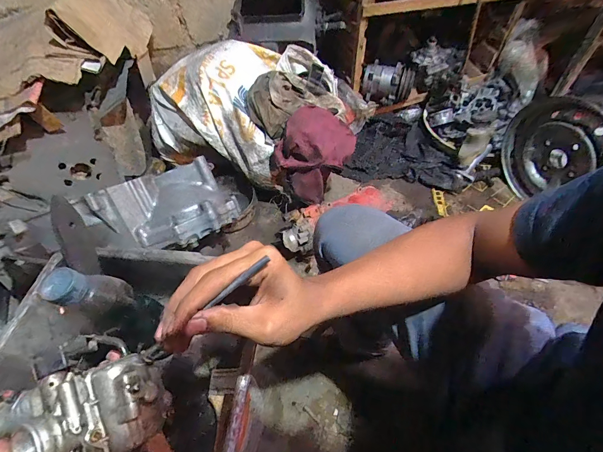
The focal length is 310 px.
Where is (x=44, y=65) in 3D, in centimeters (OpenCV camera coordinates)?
(-67.5, -42.3, 82.0)

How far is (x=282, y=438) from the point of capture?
705mm

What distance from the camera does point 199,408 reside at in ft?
1.408

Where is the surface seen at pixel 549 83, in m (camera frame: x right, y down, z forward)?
(0.927, -0.534, 1.170)

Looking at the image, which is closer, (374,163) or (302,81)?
(302,81)

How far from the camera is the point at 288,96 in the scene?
899 millimetres

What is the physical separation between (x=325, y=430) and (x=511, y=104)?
125.7 centimetres

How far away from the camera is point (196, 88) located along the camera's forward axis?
0.916 meters

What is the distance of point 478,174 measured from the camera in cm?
108.0

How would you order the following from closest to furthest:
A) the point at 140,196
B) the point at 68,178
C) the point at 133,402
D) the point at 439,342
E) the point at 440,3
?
the point at 133,402
the point at 439,342
the point at 140,196
the point at 68,178
the point at 440,3

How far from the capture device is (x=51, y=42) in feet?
2.774

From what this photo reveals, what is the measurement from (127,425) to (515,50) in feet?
5.226

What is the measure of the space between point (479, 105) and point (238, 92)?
0.872m

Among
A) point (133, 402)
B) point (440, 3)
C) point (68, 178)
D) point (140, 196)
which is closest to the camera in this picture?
point (133, 402)

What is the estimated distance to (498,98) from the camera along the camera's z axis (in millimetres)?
1170

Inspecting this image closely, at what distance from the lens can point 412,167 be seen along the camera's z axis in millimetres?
1112

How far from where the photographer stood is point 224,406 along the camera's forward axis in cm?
41.1

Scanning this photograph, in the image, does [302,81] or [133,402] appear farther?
[302,81]

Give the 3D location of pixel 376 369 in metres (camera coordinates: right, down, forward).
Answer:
(0.182, 0.347, 0.757)

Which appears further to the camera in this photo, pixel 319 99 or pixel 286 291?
pixel 319 99

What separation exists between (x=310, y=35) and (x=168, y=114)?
550mm

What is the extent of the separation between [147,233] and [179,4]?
94.6 cm

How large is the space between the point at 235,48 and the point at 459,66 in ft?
2.846
